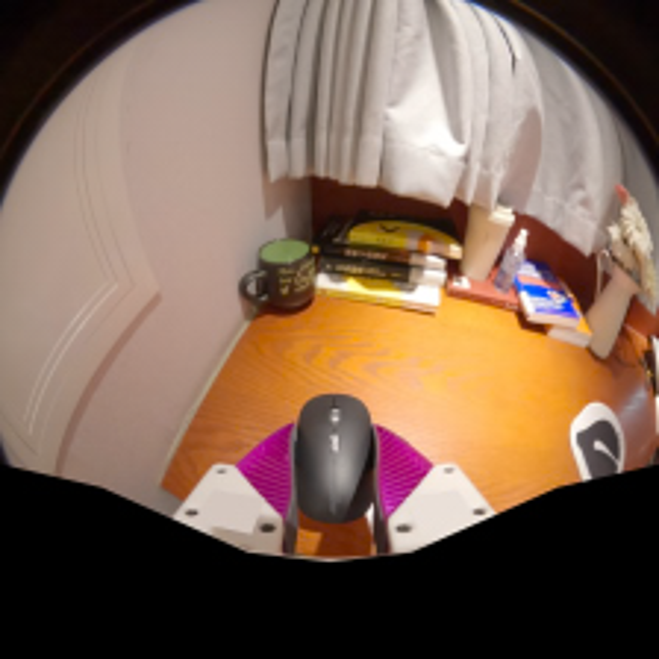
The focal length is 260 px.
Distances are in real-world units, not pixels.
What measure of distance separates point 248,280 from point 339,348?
6.50 inches

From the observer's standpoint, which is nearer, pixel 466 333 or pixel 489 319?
pixel 466 333

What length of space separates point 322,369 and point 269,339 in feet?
0.318

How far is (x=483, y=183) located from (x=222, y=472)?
0.432 metres

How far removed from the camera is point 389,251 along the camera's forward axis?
42.0 centimetres

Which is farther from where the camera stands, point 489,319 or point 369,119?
point 489,319

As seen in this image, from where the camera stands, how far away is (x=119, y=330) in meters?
0.162

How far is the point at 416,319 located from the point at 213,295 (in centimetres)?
31.0

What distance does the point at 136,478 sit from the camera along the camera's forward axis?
0.178 meters

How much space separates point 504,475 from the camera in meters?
0.216

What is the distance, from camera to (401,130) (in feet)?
0.785

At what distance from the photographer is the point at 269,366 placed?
346 mm

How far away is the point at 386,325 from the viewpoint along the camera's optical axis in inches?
15.69

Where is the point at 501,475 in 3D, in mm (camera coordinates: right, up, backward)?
(208, -177, -217)

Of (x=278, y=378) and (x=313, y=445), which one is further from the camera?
(x=278, y=378)

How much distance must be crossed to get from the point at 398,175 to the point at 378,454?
309 mm

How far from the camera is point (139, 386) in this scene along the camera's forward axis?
197 millimetres

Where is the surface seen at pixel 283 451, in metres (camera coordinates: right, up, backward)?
(-0.023, -0.061, -0.117)

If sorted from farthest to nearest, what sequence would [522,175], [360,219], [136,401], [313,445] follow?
1. [360,219]
2. [522,175]
3. [136,401]
4. [313,445]

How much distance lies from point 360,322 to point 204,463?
0.995 feet

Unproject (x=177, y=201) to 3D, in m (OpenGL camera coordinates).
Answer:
(-0.153, 0.128, -0.201)

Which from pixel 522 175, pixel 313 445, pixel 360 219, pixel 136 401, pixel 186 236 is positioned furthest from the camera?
pixel 360 219

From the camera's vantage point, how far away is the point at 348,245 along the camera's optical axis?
0.437 meters
